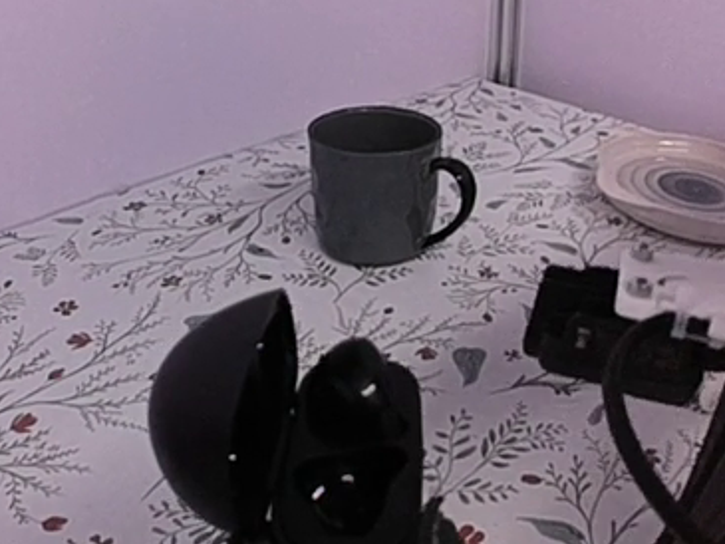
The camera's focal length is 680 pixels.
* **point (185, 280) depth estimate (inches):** 17.6
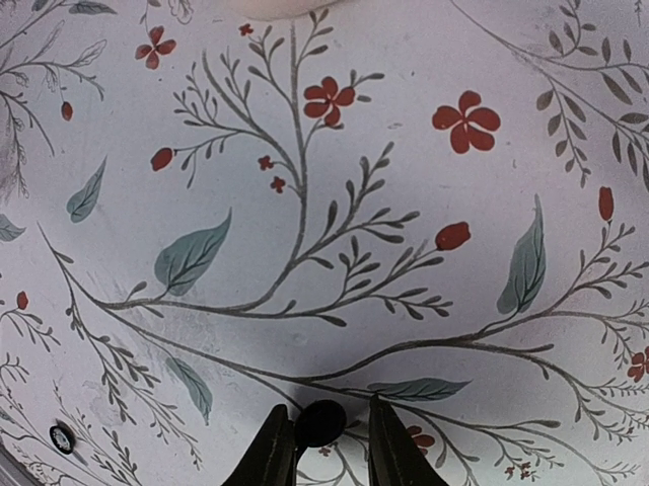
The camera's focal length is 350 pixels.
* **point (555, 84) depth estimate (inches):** 2.9
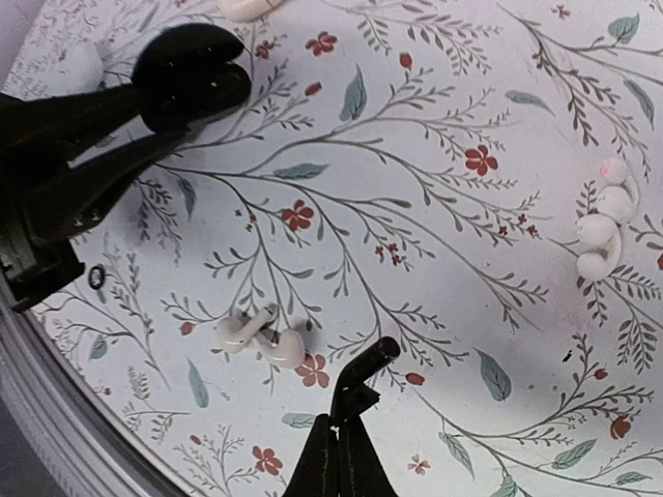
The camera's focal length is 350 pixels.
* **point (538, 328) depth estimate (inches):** 5.1
